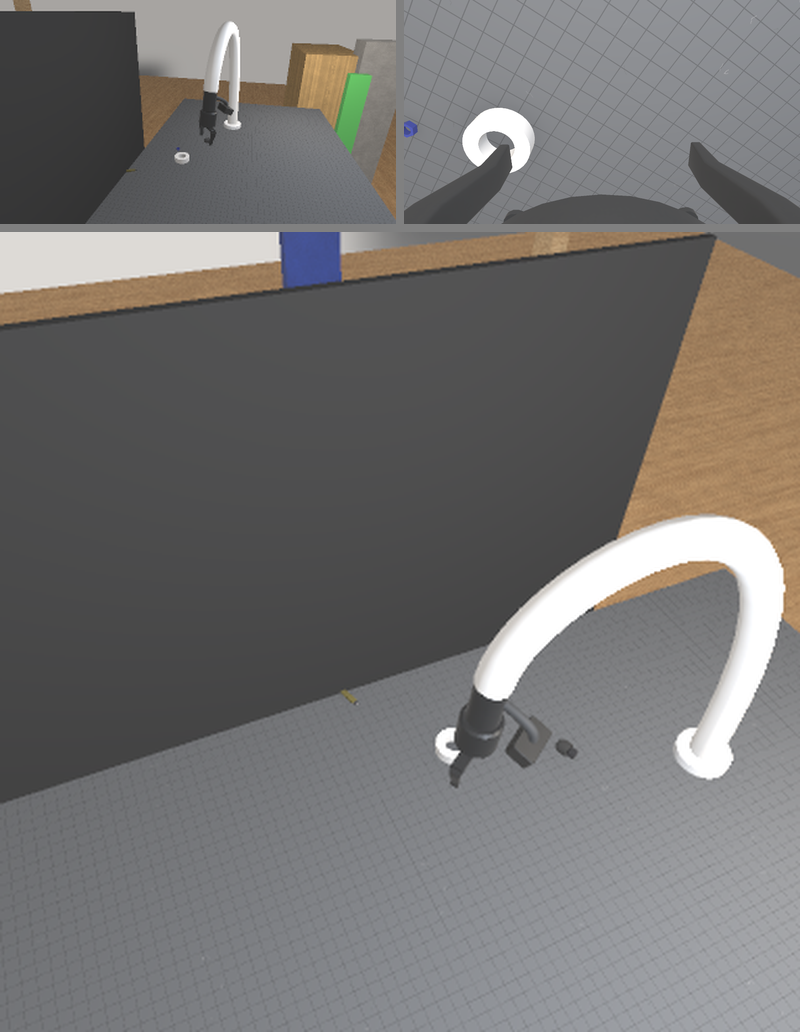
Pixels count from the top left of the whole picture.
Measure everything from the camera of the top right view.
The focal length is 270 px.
Q: please estimate depth for the roll of tape
(in centimetres)
A: about 23.2 centimetres
Q: Determine the left-right offset of the roll of tape from the fingertips. (in centimetres)
A: 8.2 centimetres to the left
Q: Tell me whether the jaws would still fall short of the nut once pushed 6 centimetres along their axis. (Y/N)
A: Y
